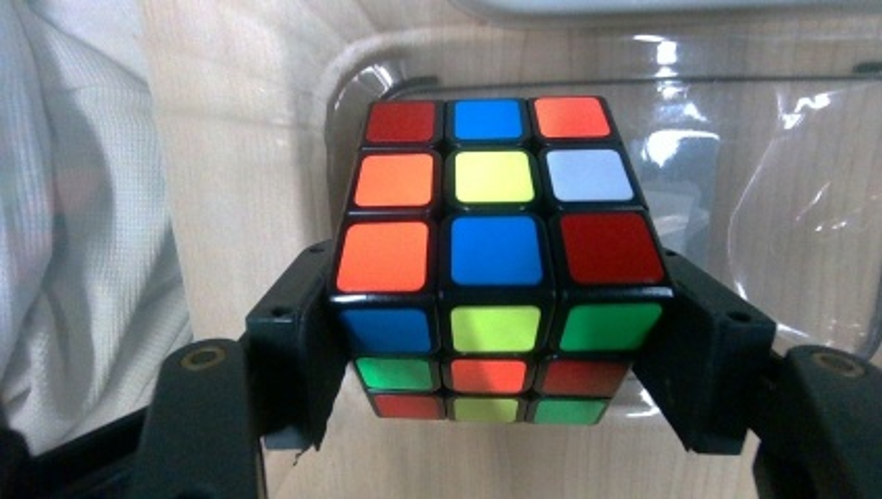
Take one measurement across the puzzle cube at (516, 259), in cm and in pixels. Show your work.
Physical size ≈ 5.5 cm
Endpoints: (335, 259), (660, 259)
Apparent size = 660 - 335 = 325 px
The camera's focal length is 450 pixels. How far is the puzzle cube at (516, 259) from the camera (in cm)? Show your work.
Depth = focal length * physical size / apparent size = 450 * 5.5 / 325 = 7.6 cm
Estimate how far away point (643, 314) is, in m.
0.074
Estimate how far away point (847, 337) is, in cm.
15.6
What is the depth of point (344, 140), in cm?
14.5
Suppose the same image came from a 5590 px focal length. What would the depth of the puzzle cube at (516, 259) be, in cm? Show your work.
Depth = focal length * physical size / apparent size = 5590 * 5.5 / 325 = 94.6 cm
